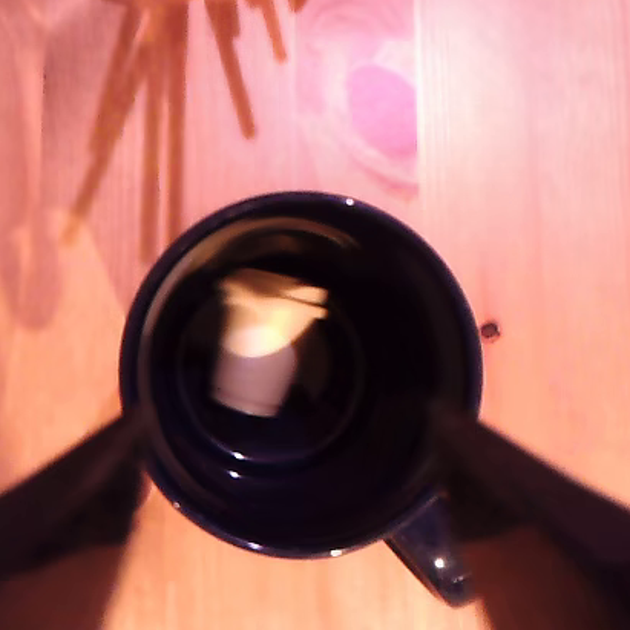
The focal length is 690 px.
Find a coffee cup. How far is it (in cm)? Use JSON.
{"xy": [301, 371], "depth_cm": 22.0}
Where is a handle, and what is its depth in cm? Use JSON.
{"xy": [439, 563], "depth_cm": 16.7}
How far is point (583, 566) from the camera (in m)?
0.073
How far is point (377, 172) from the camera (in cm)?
26.5
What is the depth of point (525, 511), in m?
0.086
